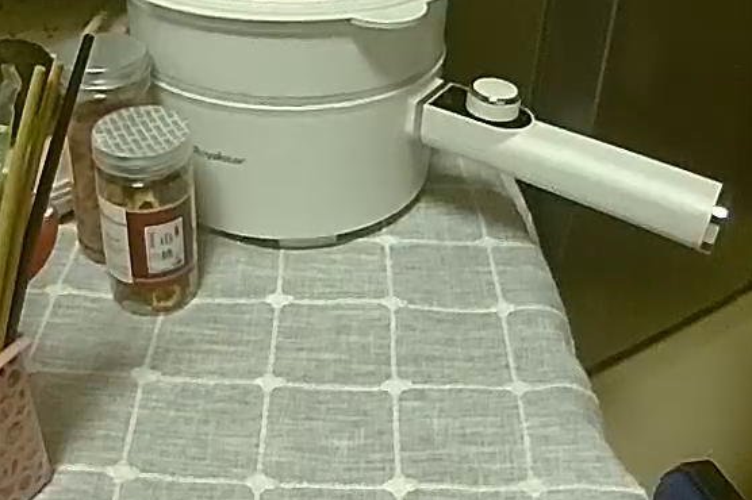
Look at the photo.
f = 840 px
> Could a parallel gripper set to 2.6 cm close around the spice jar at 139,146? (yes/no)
no
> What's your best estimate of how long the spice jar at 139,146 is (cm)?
12.6 cm
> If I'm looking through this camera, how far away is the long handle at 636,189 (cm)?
46.3 cm
